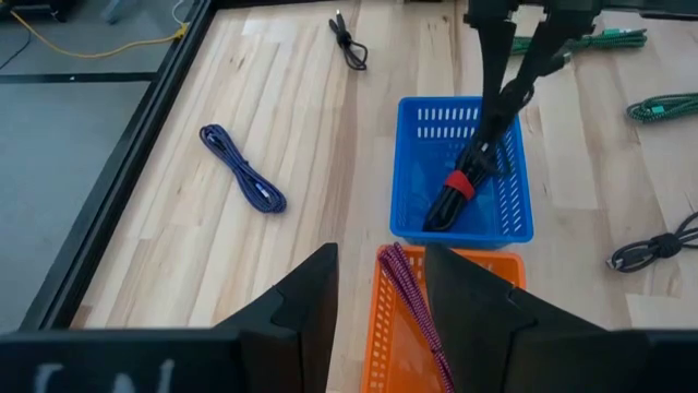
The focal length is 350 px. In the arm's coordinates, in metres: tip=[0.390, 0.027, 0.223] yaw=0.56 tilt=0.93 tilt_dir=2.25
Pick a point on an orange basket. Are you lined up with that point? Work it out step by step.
Orange basket: pixel (400, 370)
Going straight down, the gripper lands at: (406, 366)
Error right in the image ≈ -0.006 m
Error up in the image ≈ -0.003 m
Image right, in the arm's axes = (cos(yaw), sin(yaw)) = (cos(0.56), sin(0.56)) = (0.847, 0.531)
Image up, in the arm's axes = (-sin(yaw), cos(yaw)) = (-0.531, 0.847)
Move = error right × image right + error up × image up = -0.006 × (0.847, 0.531) + (-0.003) × (-0.531, 0.847) = (-0.003, -0.006) m
Target = tip + move = (0.390, 0.027) + (-0.003, -0.006) = (0.387, 0.021) m
Length of the move = √((-0.003)² + (-0.006)²) = 0.007 m
Lined up (within 0.02 m)? 0.007 < 0.02, so yes
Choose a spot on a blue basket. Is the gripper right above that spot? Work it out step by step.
Blue basket: pixel (437, 120)
Going straight down, the gripper lands at: (406, 366)
Error right in the image ≈ 0.053 m
Error up in the image ≈ 0.233 m
Image right, in the arm's axes = (cos(yaw), sin(yaw)) = (cos(0.56), sin(0.56)) = (0.847, 0.531)
Image up, in the arm's axes = (-sin(yaw), cos(yaw)) = (-0.531, 0.847)
Move = error right × image right + error up × image up = 0.053 × (0.847, 0.531) + 0.233 × (-0.531, 0.847) = (-0.079, 0.225) m
Target = tip + move = (0.390, 0.027) + (-0.079, 0.225) = (0.311, 0.252) m
Length of the move = √((-0.079)² + 0.225²) = 0.238 m
Lined up (within 0.02 m)? 0.238 ≥ 0.02, so no
